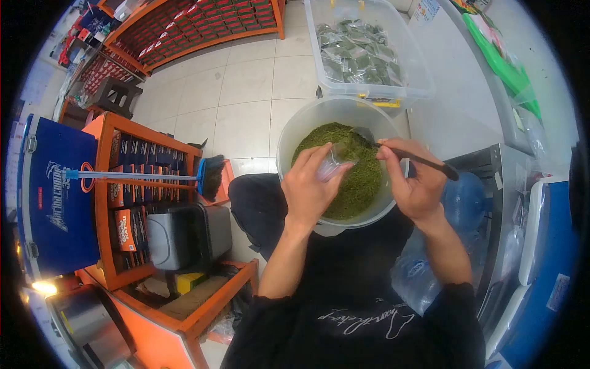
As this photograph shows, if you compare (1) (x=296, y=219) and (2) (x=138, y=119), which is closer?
(1) (x=296, y=219)

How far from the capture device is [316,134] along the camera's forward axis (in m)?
0.529

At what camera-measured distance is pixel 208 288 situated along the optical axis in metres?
0.803

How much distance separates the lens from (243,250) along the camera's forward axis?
104.6cm

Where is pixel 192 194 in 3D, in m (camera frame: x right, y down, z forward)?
(-0.627, 0.030, 1.029)

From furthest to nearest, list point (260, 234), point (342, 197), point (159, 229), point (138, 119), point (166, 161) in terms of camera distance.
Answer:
1. point (138, 119)
2. point (166, 161)
3. point (159, 229)
4. point (260, 234)
5. point (342, 197)

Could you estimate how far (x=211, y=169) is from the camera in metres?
1.105

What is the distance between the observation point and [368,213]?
1.493 feet

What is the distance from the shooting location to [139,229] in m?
0.574

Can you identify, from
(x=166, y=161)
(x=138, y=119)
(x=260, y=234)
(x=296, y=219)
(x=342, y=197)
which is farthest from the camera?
(x=138, y=119)

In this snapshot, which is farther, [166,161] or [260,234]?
[166,161]

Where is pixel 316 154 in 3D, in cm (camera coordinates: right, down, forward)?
(3.4, -5.5, 29.4)

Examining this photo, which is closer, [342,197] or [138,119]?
[342,197]

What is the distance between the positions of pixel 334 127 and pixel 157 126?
5.027 feet

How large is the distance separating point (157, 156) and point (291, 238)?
2.927 ft

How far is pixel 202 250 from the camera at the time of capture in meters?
0.853

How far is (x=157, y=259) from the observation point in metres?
0.634

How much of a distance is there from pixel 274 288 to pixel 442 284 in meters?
0.340

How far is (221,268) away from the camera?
0.955 m

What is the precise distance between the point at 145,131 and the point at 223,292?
0.817 m

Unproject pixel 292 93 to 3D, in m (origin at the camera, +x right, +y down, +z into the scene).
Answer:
(-0.019, -0.636, 1.134)

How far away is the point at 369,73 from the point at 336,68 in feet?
0.378

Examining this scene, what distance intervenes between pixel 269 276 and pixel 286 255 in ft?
0.196
